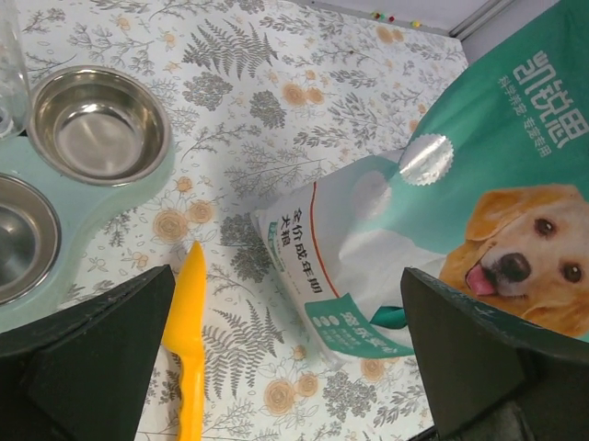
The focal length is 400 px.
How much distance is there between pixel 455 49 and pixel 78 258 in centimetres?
87.7

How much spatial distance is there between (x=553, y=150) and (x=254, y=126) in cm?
38.4

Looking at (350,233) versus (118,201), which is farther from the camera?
(118,201)

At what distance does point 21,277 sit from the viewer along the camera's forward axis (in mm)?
344

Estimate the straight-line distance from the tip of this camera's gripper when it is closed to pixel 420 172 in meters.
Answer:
0.18

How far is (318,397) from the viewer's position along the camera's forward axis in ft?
1.60

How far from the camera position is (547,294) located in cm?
28.0

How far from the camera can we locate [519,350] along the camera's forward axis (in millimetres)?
72

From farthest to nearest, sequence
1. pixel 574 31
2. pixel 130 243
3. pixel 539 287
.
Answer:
pixel 130 243, pixel 539 287, pixel 574 31

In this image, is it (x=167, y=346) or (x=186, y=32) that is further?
(x=186, y=32)

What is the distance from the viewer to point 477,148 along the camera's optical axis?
0.28 meters

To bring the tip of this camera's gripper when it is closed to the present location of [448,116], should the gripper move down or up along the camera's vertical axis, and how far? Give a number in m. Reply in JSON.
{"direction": "up", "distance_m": 0.094}

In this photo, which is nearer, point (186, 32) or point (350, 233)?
point (350, 233)

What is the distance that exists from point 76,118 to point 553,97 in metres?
0.43

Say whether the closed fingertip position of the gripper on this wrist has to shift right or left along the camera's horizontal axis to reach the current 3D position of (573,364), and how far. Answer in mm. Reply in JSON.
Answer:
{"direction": "right", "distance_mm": 46}

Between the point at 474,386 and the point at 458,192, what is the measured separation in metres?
0.23

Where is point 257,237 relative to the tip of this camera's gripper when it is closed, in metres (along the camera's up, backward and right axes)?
(-0.002, -0.360, -0.045)

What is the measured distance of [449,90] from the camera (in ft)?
0.92

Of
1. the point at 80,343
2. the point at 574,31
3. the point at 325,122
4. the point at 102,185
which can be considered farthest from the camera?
the point at 325,122

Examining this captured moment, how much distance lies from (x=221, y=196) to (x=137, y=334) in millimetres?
394

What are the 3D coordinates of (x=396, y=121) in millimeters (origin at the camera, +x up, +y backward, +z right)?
(178, -715, 182)

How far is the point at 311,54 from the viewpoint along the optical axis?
0.66 metres

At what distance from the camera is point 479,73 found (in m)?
0.27

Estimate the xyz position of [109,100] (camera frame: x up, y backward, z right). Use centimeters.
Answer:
(13.3, -43.4, -20.5)

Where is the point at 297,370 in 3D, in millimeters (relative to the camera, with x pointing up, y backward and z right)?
(-185, -484, 4)

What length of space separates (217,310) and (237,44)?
0.39m

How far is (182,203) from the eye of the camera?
0.47 meters
